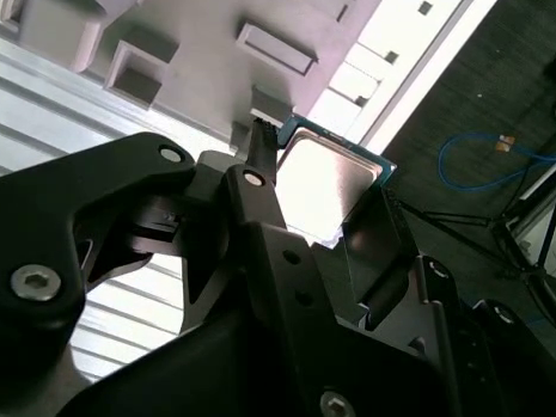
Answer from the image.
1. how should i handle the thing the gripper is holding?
hold it gently by its edges and avoid touching the contacts underneath.
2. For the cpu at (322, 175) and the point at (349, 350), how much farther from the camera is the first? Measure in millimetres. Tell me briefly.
Something like 71 millimetres.
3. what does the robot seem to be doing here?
it seems to be moving a computer chip held in its gripper.
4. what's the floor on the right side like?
dark, with a blue cable on it
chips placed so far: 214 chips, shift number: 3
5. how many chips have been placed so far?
214 chips have been placed so far.
